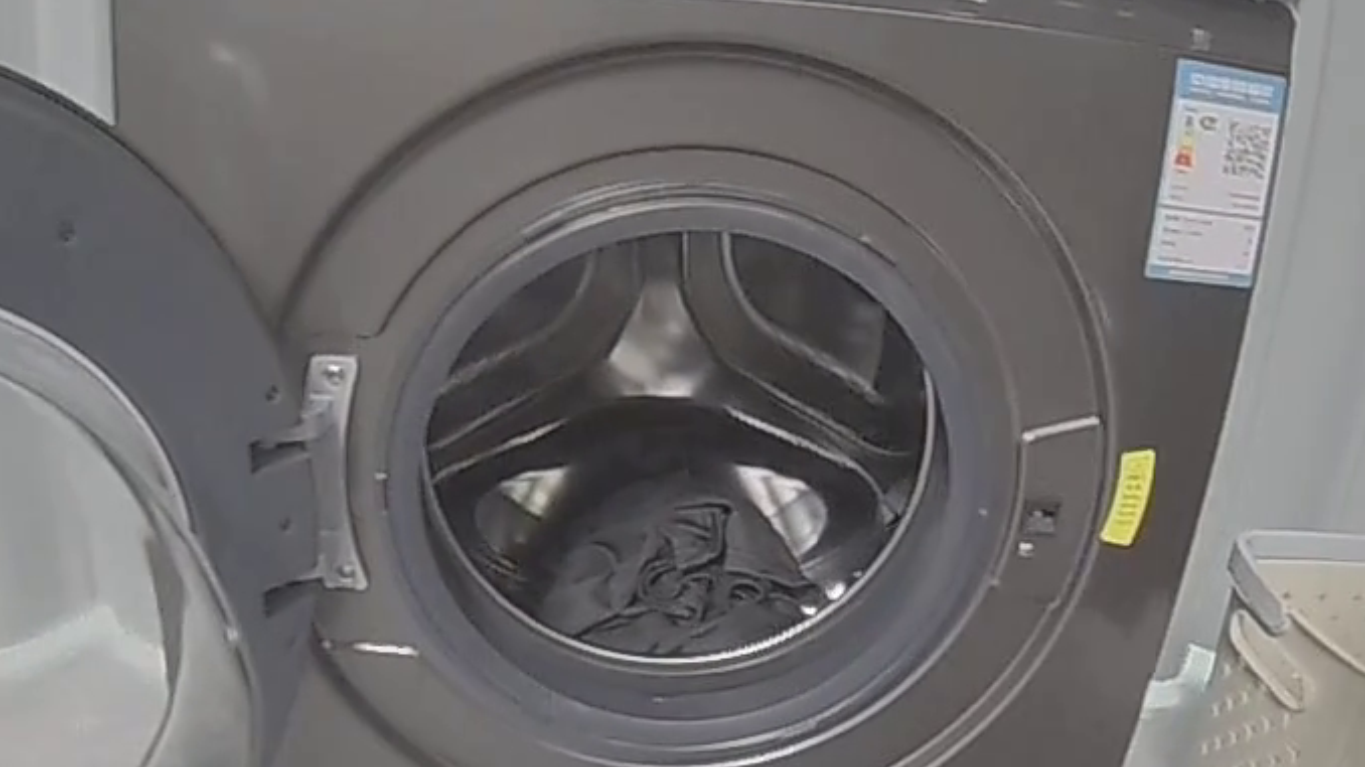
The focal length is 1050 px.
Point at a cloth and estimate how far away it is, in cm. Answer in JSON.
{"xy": [673, 570], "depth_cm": 77.0}
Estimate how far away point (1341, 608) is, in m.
0.825
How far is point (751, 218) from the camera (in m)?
0.504
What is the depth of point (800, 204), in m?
0.504
